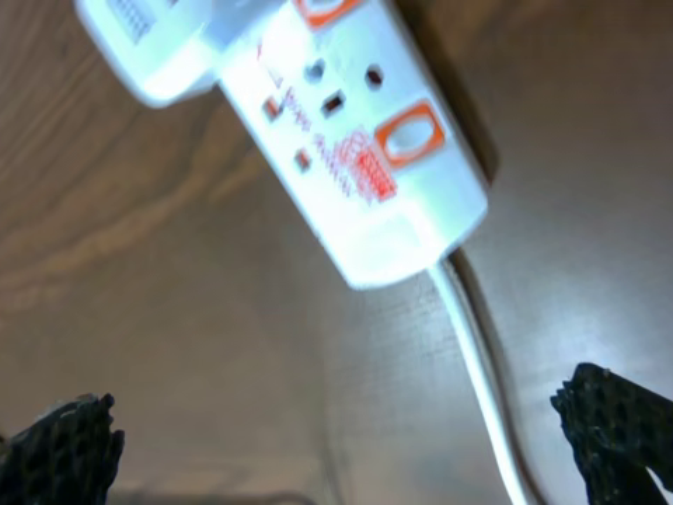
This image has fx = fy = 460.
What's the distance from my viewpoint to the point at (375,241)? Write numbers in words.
eighteen centimetres
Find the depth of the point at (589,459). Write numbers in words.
seven centimetres
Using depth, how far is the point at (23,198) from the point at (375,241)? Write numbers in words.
twenty-four centimetres
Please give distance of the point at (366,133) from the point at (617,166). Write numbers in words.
nine centimetres
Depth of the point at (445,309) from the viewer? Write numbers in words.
twenty-one centimetres
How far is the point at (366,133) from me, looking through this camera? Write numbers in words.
sixteen centimetres
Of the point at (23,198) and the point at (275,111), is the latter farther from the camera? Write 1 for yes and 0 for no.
0
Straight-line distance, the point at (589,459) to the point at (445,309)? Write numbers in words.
fourteen centimetres
